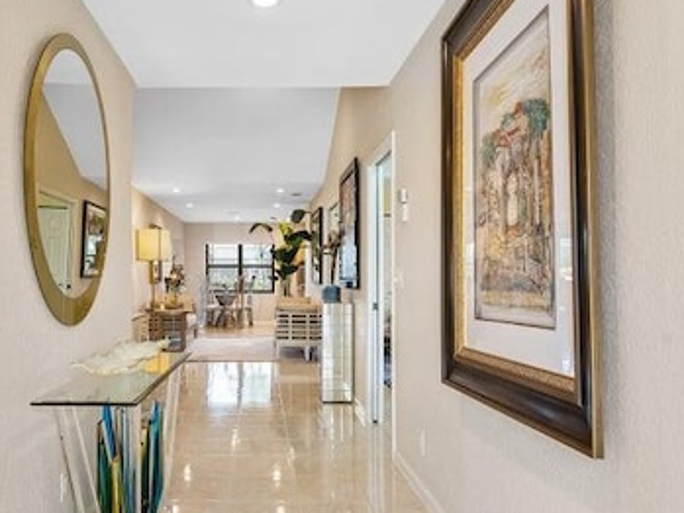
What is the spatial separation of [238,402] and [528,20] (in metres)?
4.61

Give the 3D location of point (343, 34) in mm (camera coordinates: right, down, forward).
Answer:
(-9, -1136, 3358)

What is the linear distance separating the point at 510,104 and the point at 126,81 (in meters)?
2.50

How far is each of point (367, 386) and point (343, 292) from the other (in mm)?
1206

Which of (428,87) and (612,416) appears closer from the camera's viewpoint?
(612,416)

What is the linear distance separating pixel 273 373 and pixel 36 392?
5586 mm

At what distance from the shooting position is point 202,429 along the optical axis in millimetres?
4738

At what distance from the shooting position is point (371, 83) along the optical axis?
13.7 ft

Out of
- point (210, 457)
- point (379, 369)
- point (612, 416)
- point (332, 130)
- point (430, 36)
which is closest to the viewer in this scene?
point (612, 416)

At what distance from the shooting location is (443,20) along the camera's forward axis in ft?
10.1

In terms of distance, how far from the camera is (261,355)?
934 centimetres

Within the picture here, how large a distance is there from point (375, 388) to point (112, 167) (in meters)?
2.81

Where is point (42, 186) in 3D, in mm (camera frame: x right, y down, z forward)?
(-1103, -257, 2219)

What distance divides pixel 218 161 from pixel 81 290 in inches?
241

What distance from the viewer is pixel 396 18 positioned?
3.21 meters

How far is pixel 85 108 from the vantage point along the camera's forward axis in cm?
276

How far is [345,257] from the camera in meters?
5.92

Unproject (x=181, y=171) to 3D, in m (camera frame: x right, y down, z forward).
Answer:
(-2.34, -1.23, 9.00)

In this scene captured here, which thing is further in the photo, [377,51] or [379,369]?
[379,369]

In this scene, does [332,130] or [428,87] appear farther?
[332,130]

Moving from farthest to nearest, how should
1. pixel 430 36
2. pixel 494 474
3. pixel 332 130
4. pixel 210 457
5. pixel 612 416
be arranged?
pixel 332 130
pixel 210 457
pixel 430 36
pixel 494 474
pixel 612 416

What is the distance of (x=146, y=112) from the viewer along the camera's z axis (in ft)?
22.4

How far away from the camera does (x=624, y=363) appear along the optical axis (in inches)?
63.1
